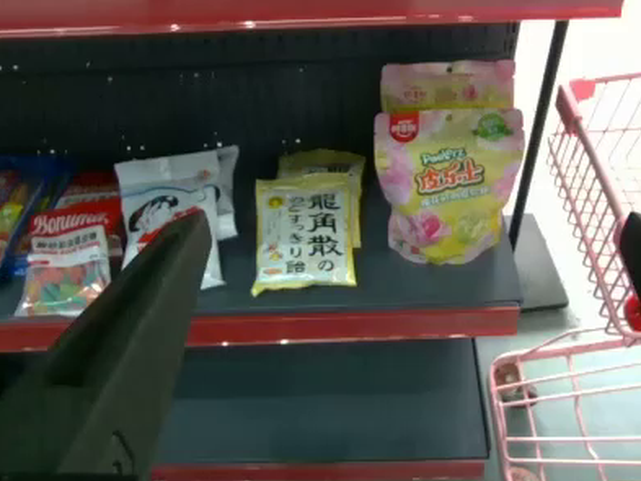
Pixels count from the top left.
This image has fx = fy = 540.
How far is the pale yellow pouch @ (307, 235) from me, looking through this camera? 705 millimeters
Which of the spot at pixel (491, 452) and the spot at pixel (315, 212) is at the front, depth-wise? the spot at pixel (315, 212)
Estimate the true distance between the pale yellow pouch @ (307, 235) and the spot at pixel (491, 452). 607 millimeters
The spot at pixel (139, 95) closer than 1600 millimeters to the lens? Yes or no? yes
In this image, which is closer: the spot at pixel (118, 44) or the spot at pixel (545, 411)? the spot at pixel (118, 44)
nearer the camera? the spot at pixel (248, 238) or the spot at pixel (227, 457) the spot at pixel (248, 238)
